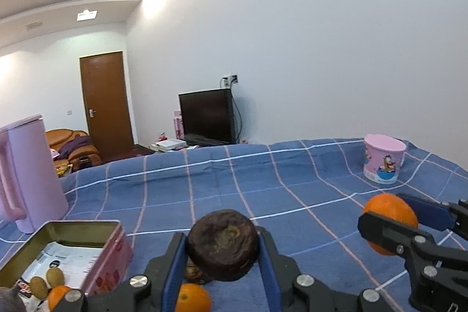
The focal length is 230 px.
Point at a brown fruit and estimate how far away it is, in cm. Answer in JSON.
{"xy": [55, 277], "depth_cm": 19.5}
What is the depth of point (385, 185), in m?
0.38
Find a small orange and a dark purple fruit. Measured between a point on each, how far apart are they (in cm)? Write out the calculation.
Small orange: pixel (194, 302), depth: about 16.4 cm
Dark purple fruit: pixel (223, 241), depth: about 10.9 cm
Gap across the image: about 7.3 cm
Depth gap = 16.4 - 10.9 = 5.5 cm
Distance = sqrt(gap across the image^2 + depth gap^2) = sqrt(7.3^2 + 5.5^2) = 9.1 cm
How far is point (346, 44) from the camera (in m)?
0.89
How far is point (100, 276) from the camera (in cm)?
18.7
